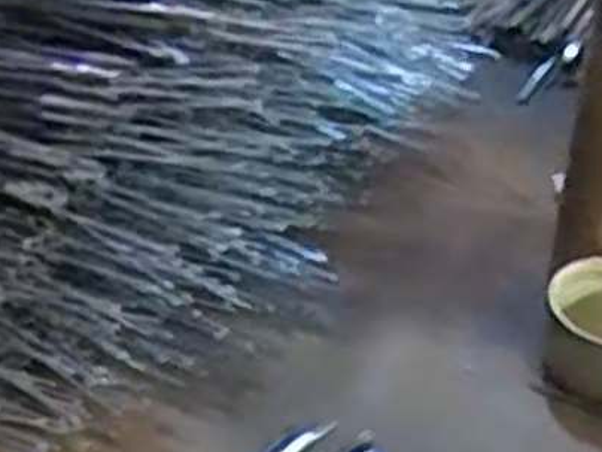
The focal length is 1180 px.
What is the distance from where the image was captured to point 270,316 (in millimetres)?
614

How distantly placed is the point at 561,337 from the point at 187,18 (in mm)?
240

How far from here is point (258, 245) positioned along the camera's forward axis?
0.608 meters

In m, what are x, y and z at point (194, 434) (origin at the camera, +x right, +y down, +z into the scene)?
(-0.050, 0.098, 0.556)

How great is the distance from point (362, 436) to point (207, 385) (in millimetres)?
87

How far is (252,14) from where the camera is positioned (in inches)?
24.02

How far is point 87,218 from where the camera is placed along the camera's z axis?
21.83 inches

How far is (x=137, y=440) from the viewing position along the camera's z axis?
0.541 meters

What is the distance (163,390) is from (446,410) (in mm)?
135

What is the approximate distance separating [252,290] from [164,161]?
0.263 ft

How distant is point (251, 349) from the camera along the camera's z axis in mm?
608

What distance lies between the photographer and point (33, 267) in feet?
1.781

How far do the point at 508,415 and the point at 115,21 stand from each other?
26.9cm

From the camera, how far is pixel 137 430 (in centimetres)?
54.2

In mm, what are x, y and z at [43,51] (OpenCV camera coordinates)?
(-120, -82, 589)

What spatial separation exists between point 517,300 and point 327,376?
4.55 inches

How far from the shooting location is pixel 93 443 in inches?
21.09

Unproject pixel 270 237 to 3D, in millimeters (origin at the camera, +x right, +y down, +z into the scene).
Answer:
(-15, 6, 612)
